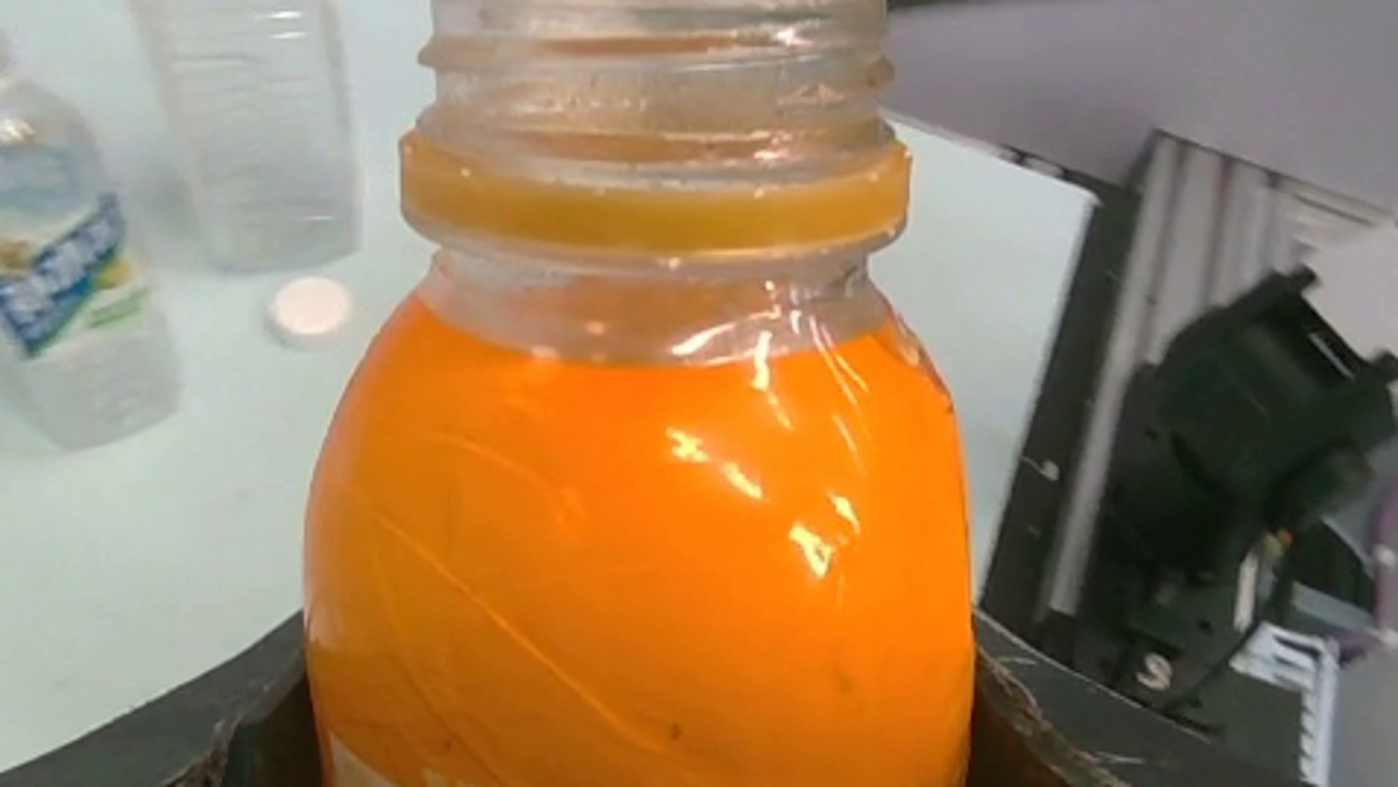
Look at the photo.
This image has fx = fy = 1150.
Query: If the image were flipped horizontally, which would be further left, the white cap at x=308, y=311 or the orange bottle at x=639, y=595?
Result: the orange bottle
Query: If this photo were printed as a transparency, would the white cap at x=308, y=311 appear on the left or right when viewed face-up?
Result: left
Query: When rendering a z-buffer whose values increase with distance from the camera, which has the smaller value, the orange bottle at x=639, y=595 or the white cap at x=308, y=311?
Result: the orange bottle
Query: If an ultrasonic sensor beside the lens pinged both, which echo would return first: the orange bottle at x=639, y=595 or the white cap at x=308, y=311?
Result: the orange bottle
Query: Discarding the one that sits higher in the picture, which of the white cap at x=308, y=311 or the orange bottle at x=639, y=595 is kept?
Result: the orange bottle
